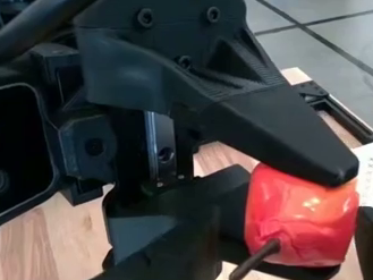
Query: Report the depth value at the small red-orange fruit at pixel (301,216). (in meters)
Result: 0.081 m.
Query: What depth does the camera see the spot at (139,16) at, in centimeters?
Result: 11.0 cm.
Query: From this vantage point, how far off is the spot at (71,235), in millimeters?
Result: 518 mm.
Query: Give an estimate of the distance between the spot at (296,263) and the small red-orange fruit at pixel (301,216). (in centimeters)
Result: 1.4 cm.
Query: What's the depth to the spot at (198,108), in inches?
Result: 3.9 in.
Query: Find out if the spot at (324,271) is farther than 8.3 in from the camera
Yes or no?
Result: No.
